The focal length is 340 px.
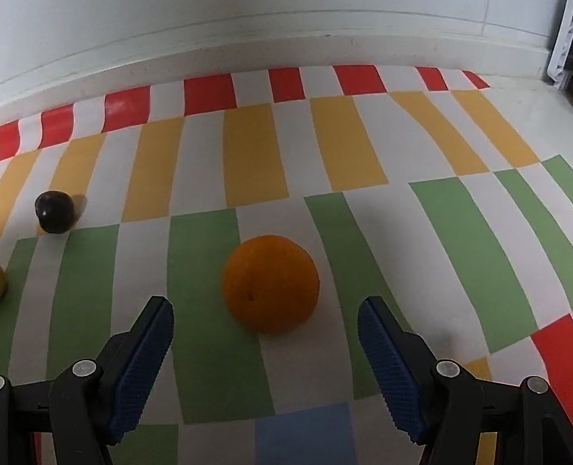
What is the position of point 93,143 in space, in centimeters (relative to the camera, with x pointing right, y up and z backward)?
(-15.9, 7.2, -23.8)

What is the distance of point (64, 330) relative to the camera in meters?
0.141

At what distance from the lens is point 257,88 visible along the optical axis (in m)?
0.266

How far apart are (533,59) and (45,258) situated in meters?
0.545

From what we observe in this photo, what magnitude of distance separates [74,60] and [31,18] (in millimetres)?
63

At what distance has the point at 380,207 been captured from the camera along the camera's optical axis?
0.190 meters

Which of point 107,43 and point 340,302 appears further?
point 107,43

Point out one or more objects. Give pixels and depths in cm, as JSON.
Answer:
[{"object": "plum", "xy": [55, 211], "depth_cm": 16.9}]

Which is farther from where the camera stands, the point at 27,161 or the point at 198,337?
the point at 27,161

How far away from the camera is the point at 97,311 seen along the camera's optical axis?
5.86 inches

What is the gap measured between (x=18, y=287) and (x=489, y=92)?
1.399ft

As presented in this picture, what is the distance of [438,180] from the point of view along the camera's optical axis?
20.5cm

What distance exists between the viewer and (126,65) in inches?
9.52

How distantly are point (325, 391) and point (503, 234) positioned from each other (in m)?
0.141

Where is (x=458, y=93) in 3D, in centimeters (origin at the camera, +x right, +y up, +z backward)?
(16.8, 13.0, -27.4)

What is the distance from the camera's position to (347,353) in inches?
5.47

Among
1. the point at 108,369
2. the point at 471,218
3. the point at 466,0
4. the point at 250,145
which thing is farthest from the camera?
the point at 466,0

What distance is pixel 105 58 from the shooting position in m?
0.240
